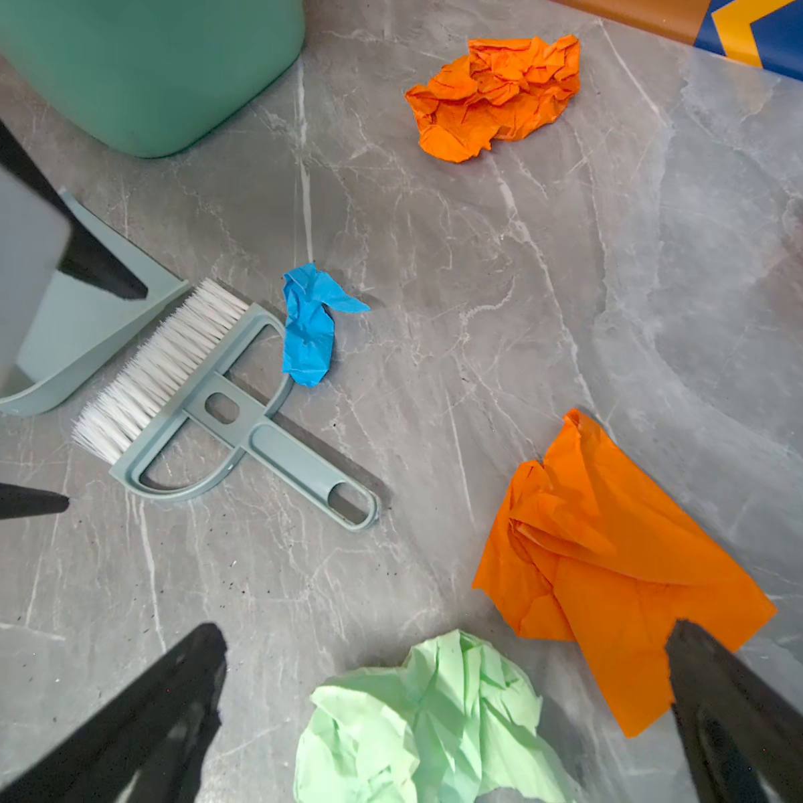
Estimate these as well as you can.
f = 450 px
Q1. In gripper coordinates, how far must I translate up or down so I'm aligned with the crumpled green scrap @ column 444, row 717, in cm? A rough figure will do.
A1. The gripper should go 9 cm down.

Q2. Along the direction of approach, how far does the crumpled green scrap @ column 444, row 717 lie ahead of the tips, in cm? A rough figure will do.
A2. 4 cm forward.

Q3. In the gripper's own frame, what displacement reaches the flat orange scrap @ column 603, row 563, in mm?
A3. You'd move 67 mm to the right, 56 mm down and 72 mm forward.

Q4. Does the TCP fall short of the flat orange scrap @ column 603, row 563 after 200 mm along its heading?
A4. no

